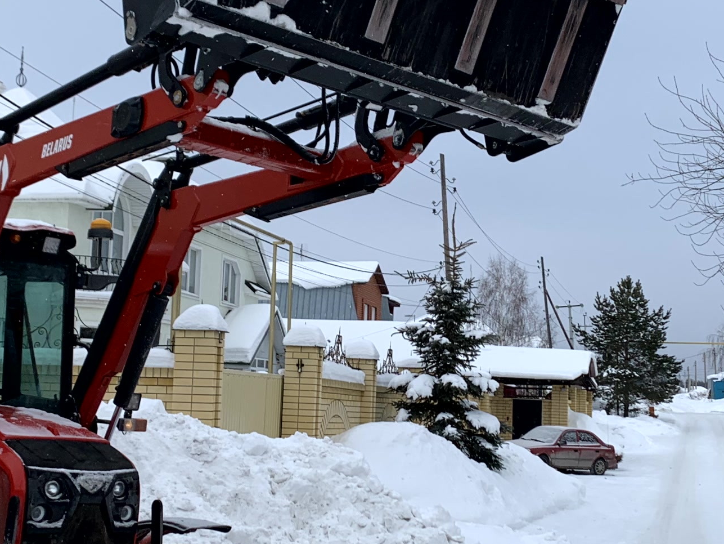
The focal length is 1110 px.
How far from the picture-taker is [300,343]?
19.7 meters

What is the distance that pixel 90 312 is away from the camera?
763 inches

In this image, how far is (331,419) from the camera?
20.5m

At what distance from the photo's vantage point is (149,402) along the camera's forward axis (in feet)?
46.4

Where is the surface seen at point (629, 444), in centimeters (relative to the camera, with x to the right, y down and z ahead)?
(1090, 702, 4533)

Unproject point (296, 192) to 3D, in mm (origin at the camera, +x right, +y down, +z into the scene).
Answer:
(-321, -386, 5402)

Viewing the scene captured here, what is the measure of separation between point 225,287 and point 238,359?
6.56m

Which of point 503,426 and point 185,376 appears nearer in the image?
point 185,376

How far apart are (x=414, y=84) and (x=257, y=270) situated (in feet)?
102

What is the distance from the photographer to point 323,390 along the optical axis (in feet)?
65.5

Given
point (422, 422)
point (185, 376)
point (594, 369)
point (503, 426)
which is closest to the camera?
point (185, 376)

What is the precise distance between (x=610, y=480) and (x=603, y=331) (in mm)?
41365

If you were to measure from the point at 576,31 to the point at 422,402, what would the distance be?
16831 mm

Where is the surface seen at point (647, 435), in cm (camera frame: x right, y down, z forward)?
(1326, 762, 5178)

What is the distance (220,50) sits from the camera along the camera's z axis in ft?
14.1

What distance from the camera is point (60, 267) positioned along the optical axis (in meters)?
6.29

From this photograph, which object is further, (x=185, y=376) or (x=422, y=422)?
(x=422, y=422)

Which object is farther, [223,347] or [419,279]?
[419,279]

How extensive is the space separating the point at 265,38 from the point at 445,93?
2.79 ft

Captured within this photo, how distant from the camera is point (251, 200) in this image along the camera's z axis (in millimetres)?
5541

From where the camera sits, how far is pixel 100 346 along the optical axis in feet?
19.9

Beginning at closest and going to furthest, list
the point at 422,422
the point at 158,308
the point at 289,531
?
1. the point at 158,308
2. the point at 289,531
3. the point at 422,422

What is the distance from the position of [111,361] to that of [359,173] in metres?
1.88
